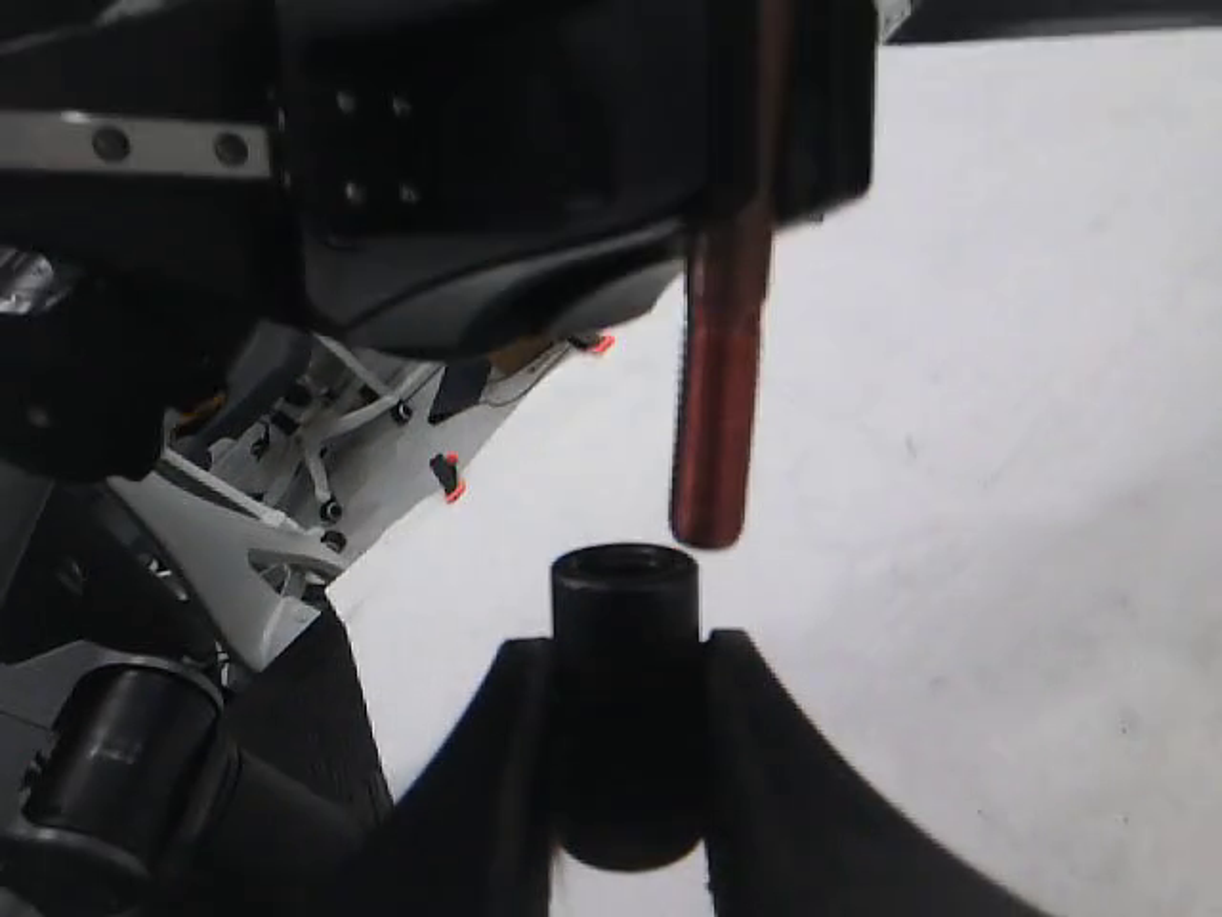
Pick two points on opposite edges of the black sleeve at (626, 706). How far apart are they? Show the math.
True size: about 3.6 cm
Edge pixels: (621, 545), (632, 872)
Apparent size = sqrt((632 - 621)^2 + (872 - 545)^2) = 327 px
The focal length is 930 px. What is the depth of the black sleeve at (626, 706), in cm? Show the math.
Depth = focal length * true size / apparent size = 930 * 3.6 / 327 = 10.2 cm
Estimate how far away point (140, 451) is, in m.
0.188
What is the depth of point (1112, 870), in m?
0.270
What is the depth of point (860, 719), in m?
0.350
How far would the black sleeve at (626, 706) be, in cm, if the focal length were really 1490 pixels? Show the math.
Depth = focal length * true size / apparent size = 1490 * 3.6 / 327 = 16.4 cm
